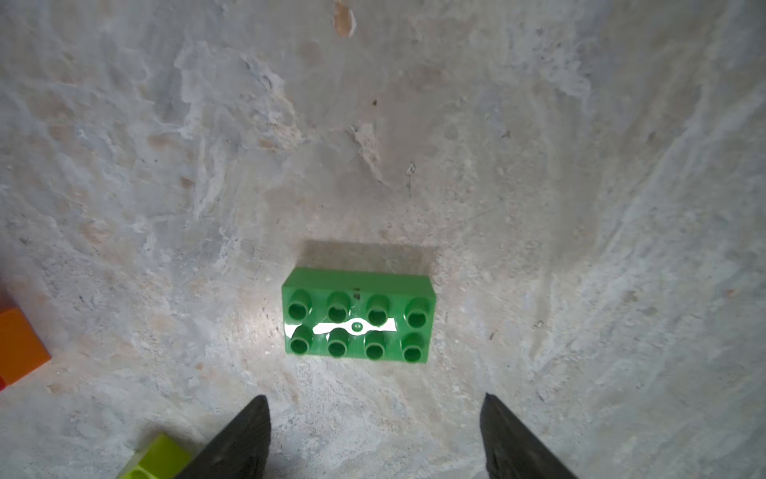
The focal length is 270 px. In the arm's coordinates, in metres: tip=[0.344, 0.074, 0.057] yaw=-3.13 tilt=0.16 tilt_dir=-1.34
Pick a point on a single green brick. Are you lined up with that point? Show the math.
Single green brick: pixel (358, 315)
Going straight down, the gripper lands at: (374, 359)
Error right in the image ≈ -0.007 m
Error up in the image ≈ 0.019 m
Image right, in the arm's axes = (cos(yaw), sin(yaw)) = (cos(-3.13), sin(-3.13)) = (-1.000, -0.012)
Image up, in the arm's axes = (-sin(yaw), cos(yaw)) = (0.012, -1.000)
Move = error right * image right + error up * image up = -0.007 * (-1.000, -0.012) + 0.019 * (0.012, -1.000) = (0.007, -0.019) m
Target = tip + move = (0.344, 0.074) + (0.007, -0.019) = (0.351, 0.055) m
Length of the move = sqrt(0.007^2 + (-0.019)^2) = 0.02025 m
Lined up (within 0.02 m)? 0.02025 >= 0.02, so no
